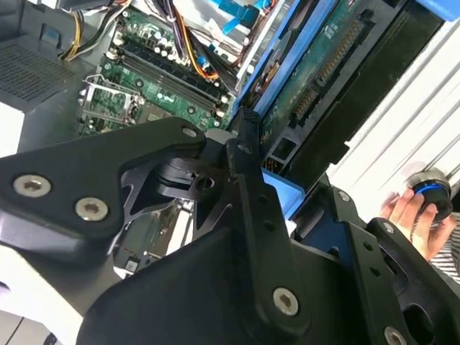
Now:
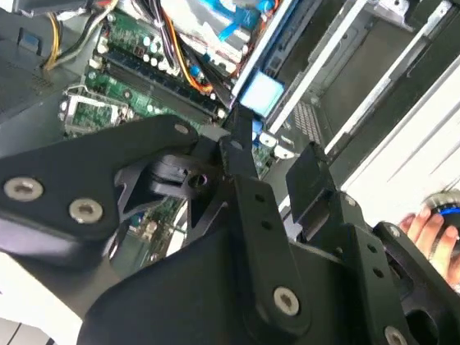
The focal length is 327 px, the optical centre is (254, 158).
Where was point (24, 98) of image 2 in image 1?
[51, 85]
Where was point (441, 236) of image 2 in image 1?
[422, 212]
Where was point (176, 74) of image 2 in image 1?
[184, 64]
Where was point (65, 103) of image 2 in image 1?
[84, 90]
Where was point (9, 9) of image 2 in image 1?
[53, 7]
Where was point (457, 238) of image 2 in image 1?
[436, 212]
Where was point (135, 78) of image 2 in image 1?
[147, 68]
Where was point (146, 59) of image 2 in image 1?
[157, 51]
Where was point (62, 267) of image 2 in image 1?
on the gripper
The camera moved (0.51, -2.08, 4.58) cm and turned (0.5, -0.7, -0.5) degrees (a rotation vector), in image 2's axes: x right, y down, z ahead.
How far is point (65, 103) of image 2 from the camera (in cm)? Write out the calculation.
Match in image 1: (84, 90)
Lens distortion: small
With the camera's turn undone = (84, 90) rotated by (-0.5, 0.7, 0.5) degrees = (90, 92)
Disparity in x = 90 - 65 = 25 px
Pixels from centre = 90 - 254 = -164 px
Depth = (focal length * move right - pixels from centre * move ahead) / disparity = (327 * 0.51 - (-164) * 4.58) / 25 = (166.77 - (-751.12)) / 25 = 917.89 / 25 = 36.7 cm
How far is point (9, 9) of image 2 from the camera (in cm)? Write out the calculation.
Match in image 1: (53, 7)
Lens distortion: small
With the camera's turn undone = (53, 7) rotated by (-0.5, 0.7, 0.5) degrees = (61, 10)
Disparity in x = 61 - 9 = 52 px
Pixels from centre = 61 - 254 = -193 px
Depth = (focal length * move right - pixels from centre * move ahead) / disparity = (327 * 0.51 - (-193) * 4.58) / 52 = (166.77 - (-883.94)) / 52 = 1050.71 / 52 = 20.2 cm
